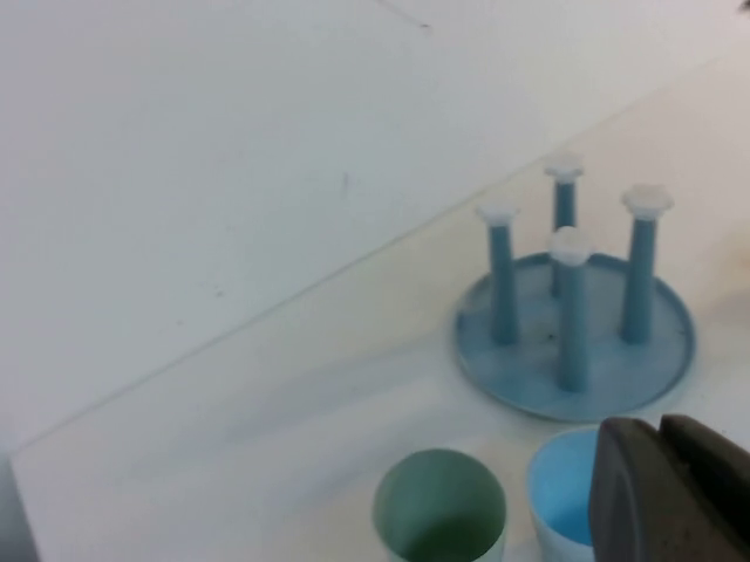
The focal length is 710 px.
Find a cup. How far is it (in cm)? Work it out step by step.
Location: (438, 508)
Edge pixels: (374, 505), (505, 505)
Apparent size = 505 - 374 = 131 px
Physical size ~ 7.9 cm
Distance = focal length * physical size / apparent size = 710 * 7.9 / 131 = 42.8 cm
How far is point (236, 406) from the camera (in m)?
0.588
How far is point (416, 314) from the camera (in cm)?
63.5
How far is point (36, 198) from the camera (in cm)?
51.0
